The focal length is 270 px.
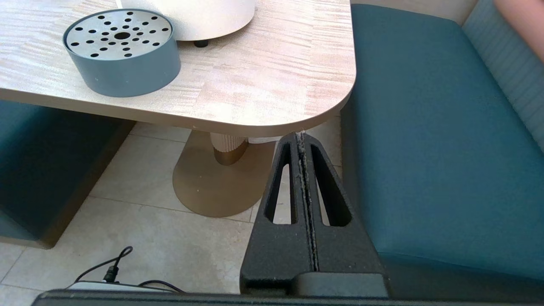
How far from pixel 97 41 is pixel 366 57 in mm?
883

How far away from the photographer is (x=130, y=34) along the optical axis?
1.078 ft

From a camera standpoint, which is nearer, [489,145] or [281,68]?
[281,68]

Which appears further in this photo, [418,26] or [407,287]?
[418,26]

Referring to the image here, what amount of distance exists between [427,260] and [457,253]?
6.4 cm

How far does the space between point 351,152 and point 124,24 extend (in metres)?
0.66

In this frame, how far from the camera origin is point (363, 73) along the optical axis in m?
0.92

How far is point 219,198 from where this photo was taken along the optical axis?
1.04 m

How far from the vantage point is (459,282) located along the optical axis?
60.4 cm

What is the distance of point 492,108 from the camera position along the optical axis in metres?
0.85

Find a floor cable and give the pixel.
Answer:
(113, 272)

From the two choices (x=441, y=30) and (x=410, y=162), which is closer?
(x=410, y=162)

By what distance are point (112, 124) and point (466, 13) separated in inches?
61.86

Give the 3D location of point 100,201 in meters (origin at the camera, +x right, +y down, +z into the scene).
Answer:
(-0.647, 0.179, 1.001)

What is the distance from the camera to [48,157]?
0.78 meters

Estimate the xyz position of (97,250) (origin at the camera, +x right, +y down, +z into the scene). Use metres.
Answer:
(-0.591, 0.322, 0.896)

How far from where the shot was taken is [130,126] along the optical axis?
118.8cm

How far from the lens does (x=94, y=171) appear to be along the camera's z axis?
100.4 centimetres
